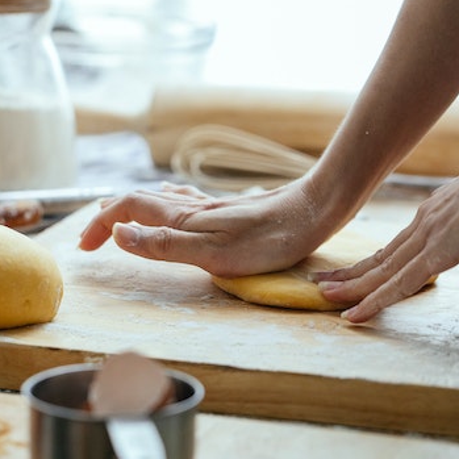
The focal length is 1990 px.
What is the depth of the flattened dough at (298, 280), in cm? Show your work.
Opposite edges: (228, 293), (377, 243)
Actual span ~ 10.1 cm
Span in the image = sqrt((377 - 228)**2 + (293 - 243)**2) = 157 px
Distance from the camera = focal length * actual span / span in the image = 1990 * 10.1 / 157 = 128.0 cm
